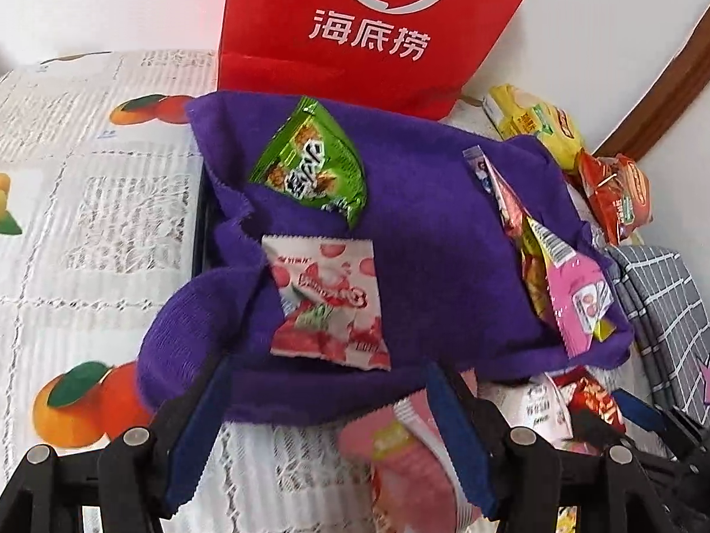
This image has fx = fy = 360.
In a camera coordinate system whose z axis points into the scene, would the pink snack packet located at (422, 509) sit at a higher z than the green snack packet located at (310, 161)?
no
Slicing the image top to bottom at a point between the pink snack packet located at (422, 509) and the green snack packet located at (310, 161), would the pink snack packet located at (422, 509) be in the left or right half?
right
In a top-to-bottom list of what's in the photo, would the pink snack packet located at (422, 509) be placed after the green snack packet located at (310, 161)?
yes
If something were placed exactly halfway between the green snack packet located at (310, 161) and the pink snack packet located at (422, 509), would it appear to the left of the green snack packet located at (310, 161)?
no
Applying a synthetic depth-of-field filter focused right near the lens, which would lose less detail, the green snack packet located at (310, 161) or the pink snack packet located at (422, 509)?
the pink snack packet
